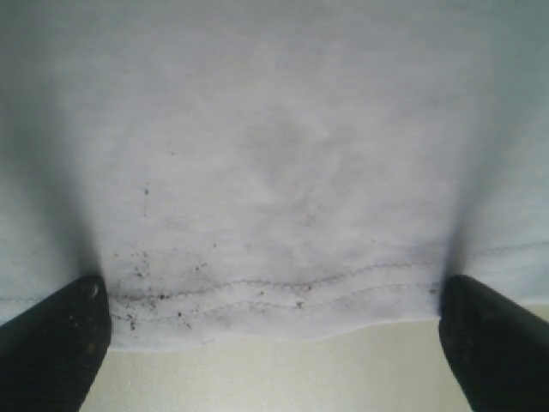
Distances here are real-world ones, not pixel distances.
1. I want to know how far pixel [65, 239] is from pixel [495, 263].
I get 11.8 centimetres.
2. If I'm looking through this camera, how far away is pixel [338, 300]?
Estimated at 12.1 centimetres.
3. What distance separates the hem at pixel [275, 292] from the camera?
Estimated at 12.0 centimetres.
4. What's the distance to pixel [302, 49] from the camera position?
Pixel [302, 49] sits about 10.0 centimetres away.
5. please estimate depth for pixel [369, 150]
About 11.0 centimetres.
6. Tell me the distance between the camera and pixel [495, 263].
Maybe 12.1 centimetres.
7. What's the as-the-crow-flies distance from pixel [338, 300] to pixel [66, 275]?
Approximately 7.5 centimetres.
